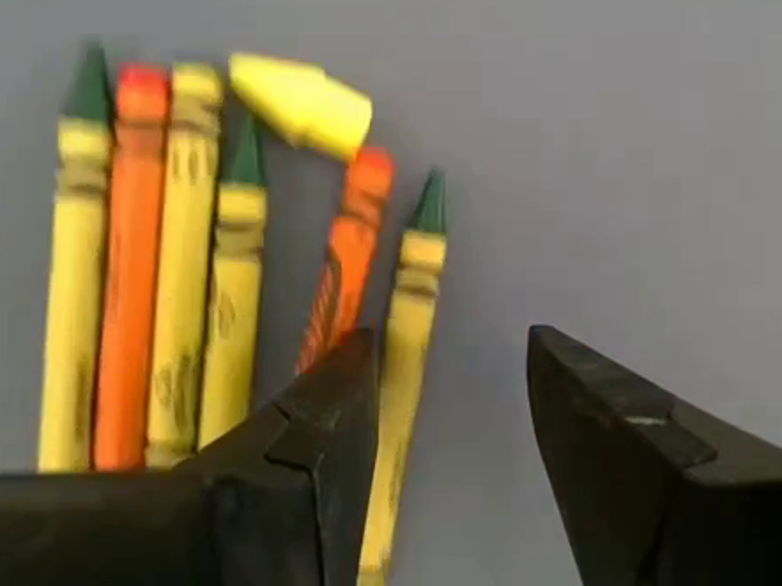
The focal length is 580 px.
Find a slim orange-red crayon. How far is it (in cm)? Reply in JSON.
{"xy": [140, 92], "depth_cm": 9.7}
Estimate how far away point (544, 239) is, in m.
0.122
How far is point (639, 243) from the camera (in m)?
0.127
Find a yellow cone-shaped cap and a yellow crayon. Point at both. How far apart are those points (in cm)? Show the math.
Yellow cone-shaped cap: at (317, 110), depth ≈ 10.1 cm
Yellow crayon: at (243, 211), depth ≈ 10.2 cm
Gap across the image ≈ 2.2 cm
Depth gap = 10.2 − 10.1 = 0.1 cm
Distance = √(gap across the image² + depth gap²) = √(2.2² + 0.1²) = 2.2 cm
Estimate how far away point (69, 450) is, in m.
0.099
